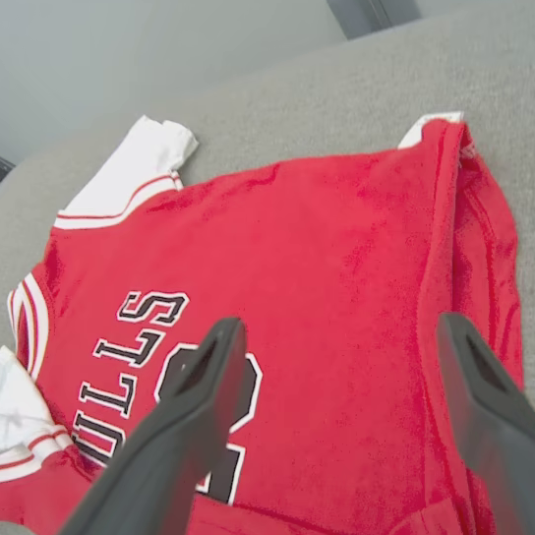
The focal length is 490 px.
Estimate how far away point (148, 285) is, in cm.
35.0
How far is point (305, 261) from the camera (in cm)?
28.4
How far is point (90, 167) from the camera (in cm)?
50.6
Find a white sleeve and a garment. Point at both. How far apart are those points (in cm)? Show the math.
White sleeve: at (138, 174), depth: about 41.2 cm
Garment: at (329, 248), depth: about 27.8 cm
Difference in the image plane: about 17.7 cm
Depth difference = 41.2 - 27.8 = 13.4 cm
Straight-line distance = sqrt(difference in the image plane^2 + depth difference^2) = sqrt(17.7^2 + 13.4^2) = 22.2 cm
